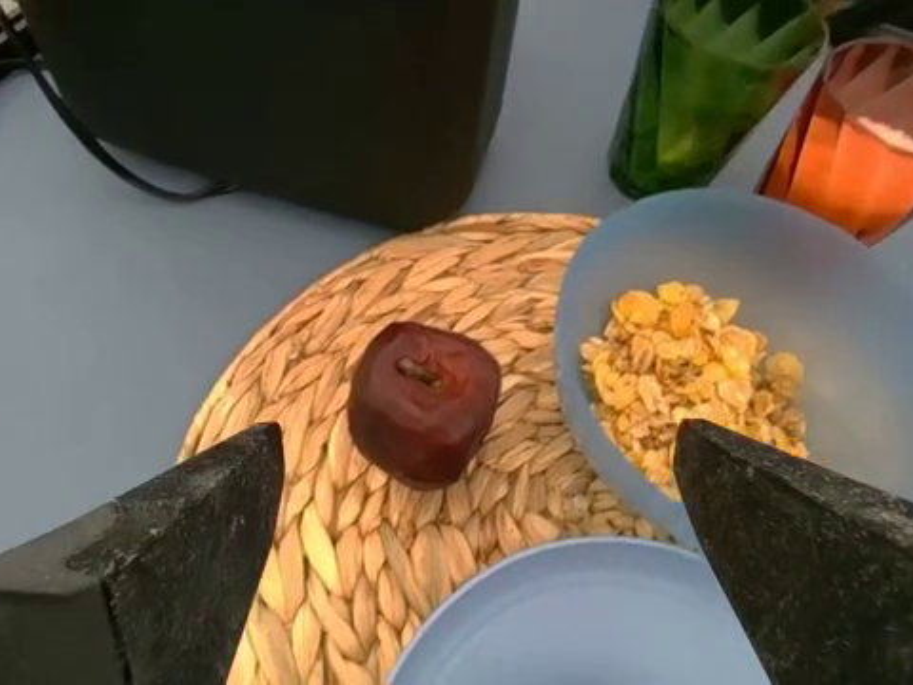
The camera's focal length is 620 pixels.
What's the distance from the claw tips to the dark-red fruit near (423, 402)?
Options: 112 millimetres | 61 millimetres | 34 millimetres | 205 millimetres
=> 112 millimetres
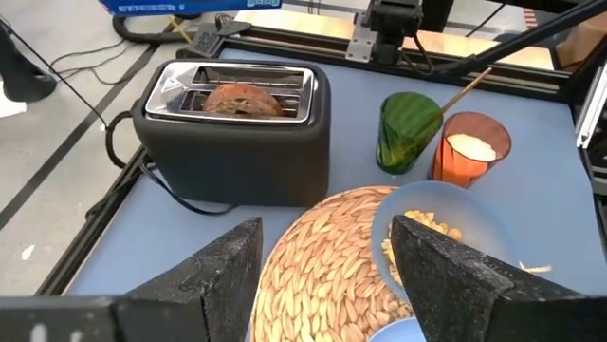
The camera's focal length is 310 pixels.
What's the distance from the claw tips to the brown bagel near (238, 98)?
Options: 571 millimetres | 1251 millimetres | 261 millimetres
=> 261 millimetres
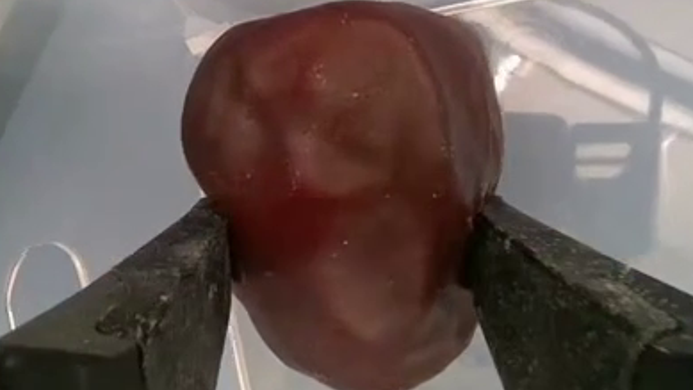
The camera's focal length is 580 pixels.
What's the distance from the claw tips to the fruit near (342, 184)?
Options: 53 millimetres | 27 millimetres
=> 27 millimetres
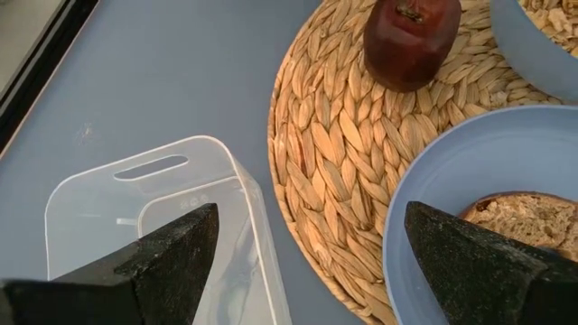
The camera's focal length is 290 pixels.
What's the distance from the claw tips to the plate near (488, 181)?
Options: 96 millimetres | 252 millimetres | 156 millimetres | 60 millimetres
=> 156 millimetres
